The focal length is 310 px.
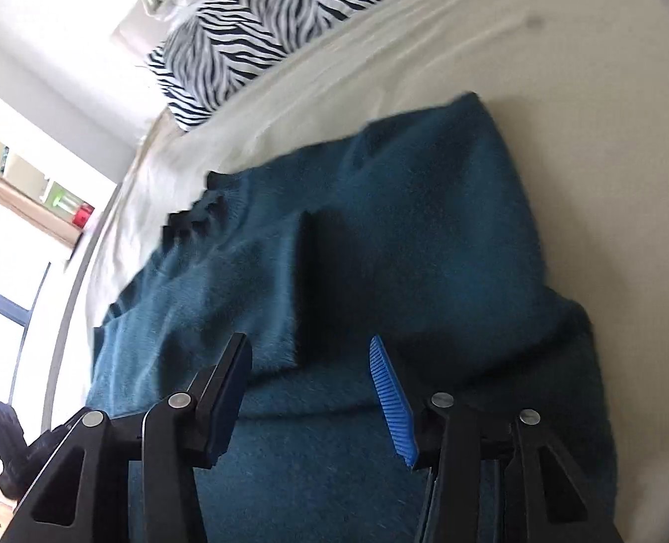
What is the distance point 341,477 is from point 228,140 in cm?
41.6

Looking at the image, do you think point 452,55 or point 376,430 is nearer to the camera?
point 376,430

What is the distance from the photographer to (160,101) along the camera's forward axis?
4.988ft

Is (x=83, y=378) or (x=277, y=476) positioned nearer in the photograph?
(x=277, y=476)

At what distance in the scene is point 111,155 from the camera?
5.145 feet

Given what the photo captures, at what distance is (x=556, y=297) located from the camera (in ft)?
0.294

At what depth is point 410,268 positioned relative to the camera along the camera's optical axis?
0.139 metres

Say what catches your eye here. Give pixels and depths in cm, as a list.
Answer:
- zebra-striped pillow (244, 28): 46.1 cm
- sweater (418, 221): 14.7 cm

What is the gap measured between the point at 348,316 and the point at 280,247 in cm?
6.5

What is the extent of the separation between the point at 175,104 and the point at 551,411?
2.680ft

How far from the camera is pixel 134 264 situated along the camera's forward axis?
0.389 meters

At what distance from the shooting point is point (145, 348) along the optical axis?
0.235m

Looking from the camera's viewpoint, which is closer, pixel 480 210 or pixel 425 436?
pixel 425 436

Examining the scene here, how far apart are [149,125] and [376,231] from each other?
2.185m

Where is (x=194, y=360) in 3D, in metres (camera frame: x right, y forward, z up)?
(-0.096, 0.192, -0.063)

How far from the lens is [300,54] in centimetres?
42.8

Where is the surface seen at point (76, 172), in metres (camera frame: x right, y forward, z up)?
(-1.677, 1.399, 0.638)

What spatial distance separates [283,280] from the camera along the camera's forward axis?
17.0 centimetres
